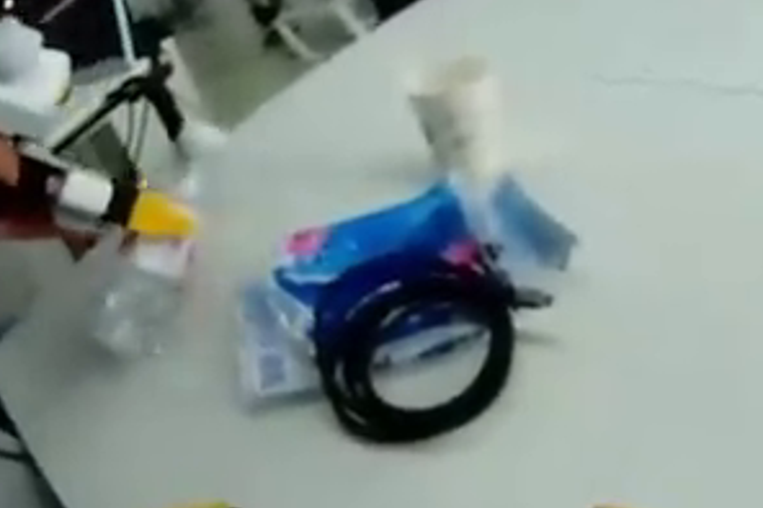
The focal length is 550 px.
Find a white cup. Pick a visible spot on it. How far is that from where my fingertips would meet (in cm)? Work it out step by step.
Where the fingertips would meet: at (443, 475), depth ≈ 12.8 cm
White cup: at (457, 94), depth ≈ 37.6 cm
Ahead = object depth - fingertip depth = 37.6 - 12.8 = 24.8 cm
Right of the fingertips ≈ 3.1 cm
Down from the fingertips ≈ -16.8 cm
Distance = sqrt(ahead^2 + right^2 + down^2) = sqrt(24.8^2 + 3.1^2 + (-16.8)^2) = 30.1 cm
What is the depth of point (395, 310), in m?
0.306
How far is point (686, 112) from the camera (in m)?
0.414
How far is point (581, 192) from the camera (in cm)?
37.3
